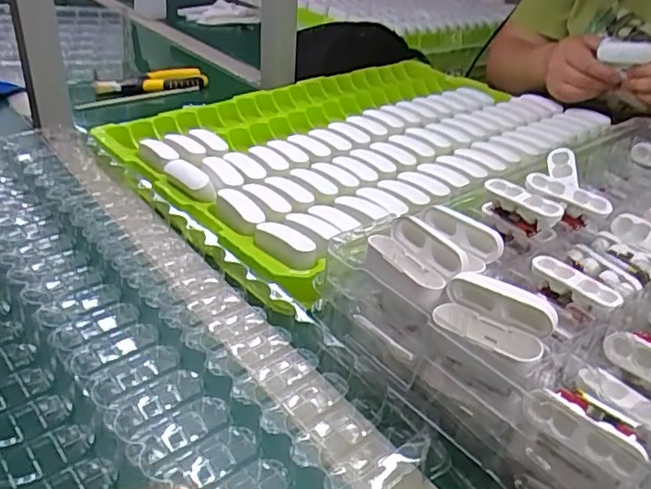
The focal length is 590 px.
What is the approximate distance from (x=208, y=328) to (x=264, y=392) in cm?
7.8

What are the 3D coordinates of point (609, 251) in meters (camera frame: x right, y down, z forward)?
(0.216, 0.005, 0.449)

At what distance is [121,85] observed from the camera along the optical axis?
2.953ft

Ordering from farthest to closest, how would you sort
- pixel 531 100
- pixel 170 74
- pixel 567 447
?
pixel 170 74
pixel 531 100
pixel 567 447

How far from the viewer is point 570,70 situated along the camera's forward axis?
0.734m

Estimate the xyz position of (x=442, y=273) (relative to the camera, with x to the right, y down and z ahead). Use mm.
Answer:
(75, 19, 378)

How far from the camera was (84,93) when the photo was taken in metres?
0.897

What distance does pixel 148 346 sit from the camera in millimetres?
430

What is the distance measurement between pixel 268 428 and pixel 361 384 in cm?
7.2

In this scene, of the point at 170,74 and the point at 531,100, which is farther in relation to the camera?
the point at 170,74

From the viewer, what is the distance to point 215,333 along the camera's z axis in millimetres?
440

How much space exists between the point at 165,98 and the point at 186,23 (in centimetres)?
47.5

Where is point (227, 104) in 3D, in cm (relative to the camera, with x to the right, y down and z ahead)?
(-13.3, -19.1, 80.4)

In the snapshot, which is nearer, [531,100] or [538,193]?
[538,193]

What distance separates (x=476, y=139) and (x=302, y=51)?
0.981 feet

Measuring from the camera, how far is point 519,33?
3.105 ft

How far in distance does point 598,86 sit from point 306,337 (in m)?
0.550

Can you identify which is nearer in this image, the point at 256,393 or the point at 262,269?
the point at 256,393

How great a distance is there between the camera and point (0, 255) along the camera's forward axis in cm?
50.5

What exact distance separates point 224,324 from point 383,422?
0.480 feet

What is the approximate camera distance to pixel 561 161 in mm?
492

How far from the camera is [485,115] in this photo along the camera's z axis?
2.547 feet

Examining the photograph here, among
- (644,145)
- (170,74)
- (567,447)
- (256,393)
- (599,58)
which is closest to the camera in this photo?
(567,447)
